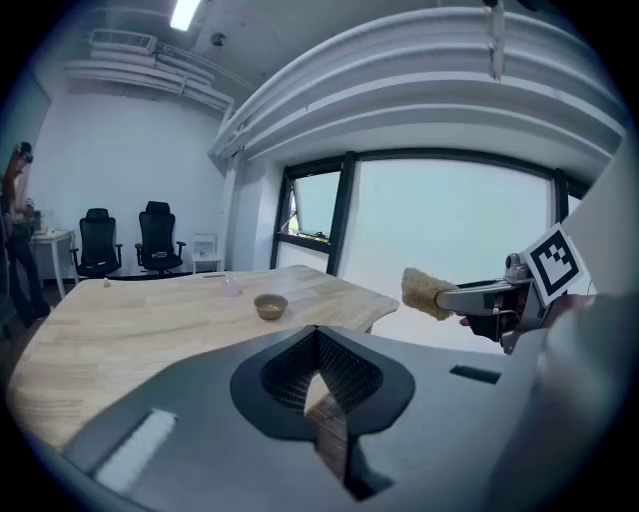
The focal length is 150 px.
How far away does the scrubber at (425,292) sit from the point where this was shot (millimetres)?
190 millimetres
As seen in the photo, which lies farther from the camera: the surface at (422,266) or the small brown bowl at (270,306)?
The surface at (422,266)
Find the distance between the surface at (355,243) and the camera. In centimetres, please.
131.3 centimetres
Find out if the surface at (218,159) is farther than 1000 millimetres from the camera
Yes
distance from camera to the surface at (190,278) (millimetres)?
602 millimetres
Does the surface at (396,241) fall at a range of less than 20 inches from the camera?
No
